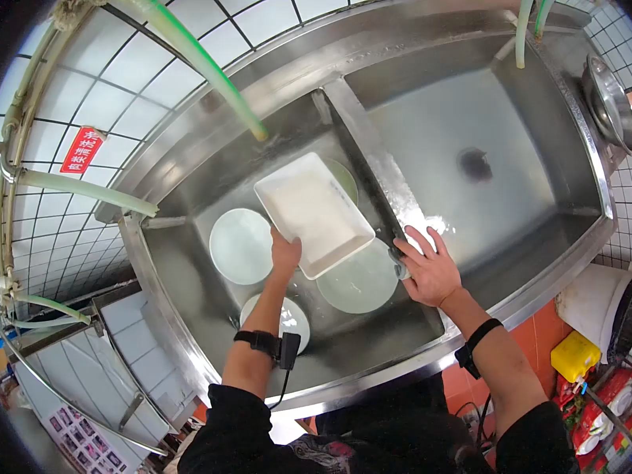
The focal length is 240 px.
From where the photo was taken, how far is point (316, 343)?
72.6cm

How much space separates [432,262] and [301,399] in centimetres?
45.3

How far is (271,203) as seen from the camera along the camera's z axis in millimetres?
664

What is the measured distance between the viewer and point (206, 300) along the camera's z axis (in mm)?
754

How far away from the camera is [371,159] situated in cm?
43.8

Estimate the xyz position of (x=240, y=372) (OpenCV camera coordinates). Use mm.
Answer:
(-123, 213, 330)

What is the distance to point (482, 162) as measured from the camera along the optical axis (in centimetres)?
61.9

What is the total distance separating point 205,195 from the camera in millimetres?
744

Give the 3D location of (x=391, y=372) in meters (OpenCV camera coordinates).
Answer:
(0.165, 0.305, 0.465)

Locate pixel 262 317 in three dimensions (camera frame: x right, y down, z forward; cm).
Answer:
(-9.8, 14.3, 41.3)

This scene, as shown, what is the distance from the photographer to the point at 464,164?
64.9 cm

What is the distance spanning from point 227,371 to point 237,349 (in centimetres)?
4.4

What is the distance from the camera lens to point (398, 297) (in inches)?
26.20

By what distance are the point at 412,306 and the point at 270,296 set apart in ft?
1.388

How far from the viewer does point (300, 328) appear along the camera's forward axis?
74.6cm

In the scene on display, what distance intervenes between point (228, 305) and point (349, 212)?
499 millimetres

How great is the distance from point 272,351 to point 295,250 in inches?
8.98
